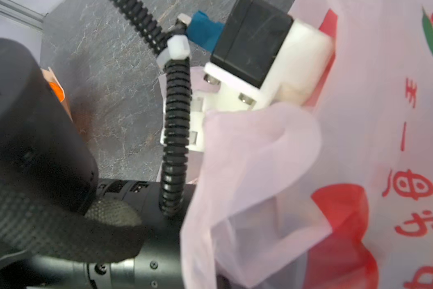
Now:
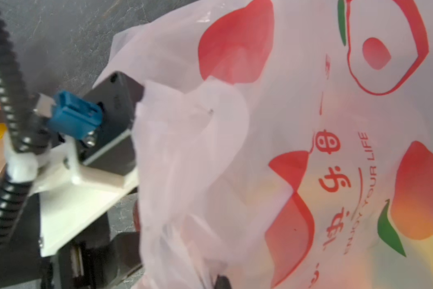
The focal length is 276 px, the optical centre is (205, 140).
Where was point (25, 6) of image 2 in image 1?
[70, 23]
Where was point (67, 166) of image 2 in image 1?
moved
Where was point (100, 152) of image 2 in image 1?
moved
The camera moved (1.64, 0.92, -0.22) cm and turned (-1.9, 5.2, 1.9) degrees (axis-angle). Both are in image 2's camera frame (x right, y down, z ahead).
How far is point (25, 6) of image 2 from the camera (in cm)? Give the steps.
In image 1: (70, 23)
Lens distortion: small, but non-square pixels can throw off triangulation
Depth by eye ~ 57.3 cm
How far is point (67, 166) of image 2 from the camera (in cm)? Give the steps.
In image 1: it moved, so can't triangulate
Depth by eye ~ 11.7 cm
